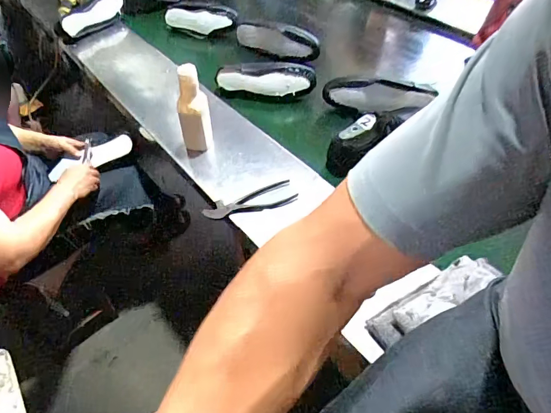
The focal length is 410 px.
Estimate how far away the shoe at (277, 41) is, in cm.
126.1
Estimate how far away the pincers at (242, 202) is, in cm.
87.2
